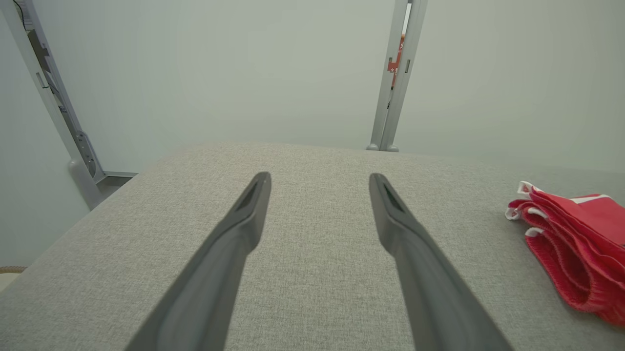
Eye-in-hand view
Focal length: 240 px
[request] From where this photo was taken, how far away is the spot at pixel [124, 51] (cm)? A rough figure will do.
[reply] 66 centimetres.
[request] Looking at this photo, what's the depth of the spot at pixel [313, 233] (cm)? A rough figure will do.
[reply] 26 centimetres.
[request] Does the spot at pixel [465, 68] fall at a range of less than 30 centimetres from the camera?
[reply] No.
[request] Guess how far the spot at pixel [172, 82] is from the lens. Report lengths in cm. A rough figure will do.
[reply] 70 centimetres.
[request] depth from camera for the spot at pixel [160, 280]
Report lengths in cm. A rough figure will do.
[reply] 21 centimetres.
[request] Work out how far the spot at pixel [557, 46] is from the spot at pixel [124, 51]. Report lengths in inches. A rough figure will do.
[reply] 47 inches.
